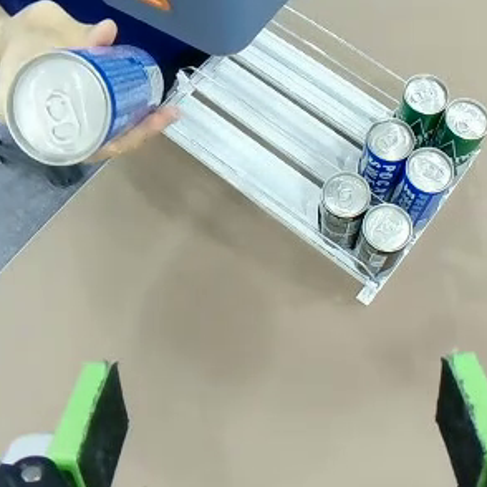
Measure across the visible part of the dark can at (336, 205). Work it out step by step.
Real span ≈ 4.4 cm
Opposite edges: (321, 200), (361, 215)
Span in pixels = √((361 - 321)² + (215 - 200)²) = 43 px
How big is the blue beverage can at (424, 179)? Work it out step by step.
Real span ≈ 7.6 cm
Opposite edges: (406, 211), (442, 151)
Span in pixels = √((442 - 406)² + (211 - 151)²) = 70 px
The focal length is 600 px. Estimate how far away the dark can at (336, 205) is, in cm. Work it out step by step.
Depth = focal length × real span / span in pixels = 600 × 4.4 / 43 = 61.4 cm
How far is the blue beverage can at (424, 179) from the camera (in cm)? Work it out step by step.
Depth = focal length × real span / span in pixels = 600 × 7.6 / 70 = 65.1 cm
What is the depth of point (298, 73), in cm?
81.4
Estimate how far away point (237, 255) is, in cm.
72.0
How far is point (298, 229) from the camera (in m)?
0.72
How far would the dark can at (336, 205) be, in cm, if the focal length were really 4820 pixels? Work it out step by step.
Depth = focal length × real span / span in pixels = 4820 × 4.4 / 43 = 493.2 cm
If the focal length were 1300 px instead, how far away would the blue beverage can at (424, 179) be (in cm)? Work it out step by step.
Depth = focal length × real span / span in pixels = 1300 × 7.6 / 70 = 141.1 cm
